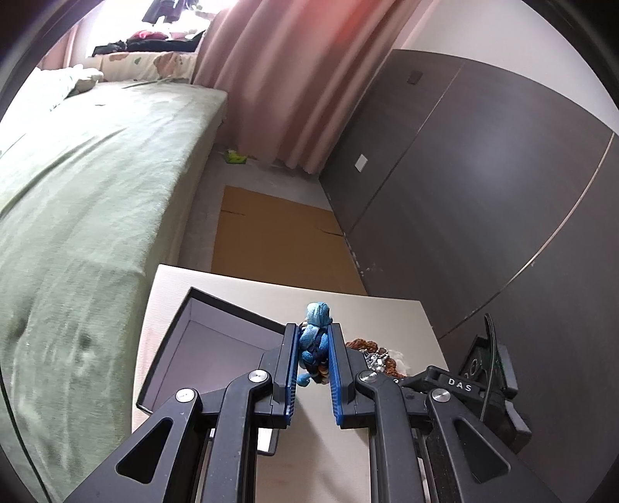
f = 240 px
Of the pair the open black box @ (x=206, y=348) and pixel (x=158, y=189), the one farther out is pixel (x=158, y=189).
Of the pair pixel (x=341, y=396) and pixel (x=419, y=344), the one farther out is pixel (x=419, y=344).
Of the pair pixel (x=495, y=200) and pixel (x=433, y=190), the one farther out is pixel (x=433, y=190).
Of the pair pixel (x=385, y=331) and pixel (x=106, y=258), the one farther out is pixel (x=385, y=331).
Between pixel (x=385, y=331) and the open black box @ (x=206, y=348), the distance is 0.250m.
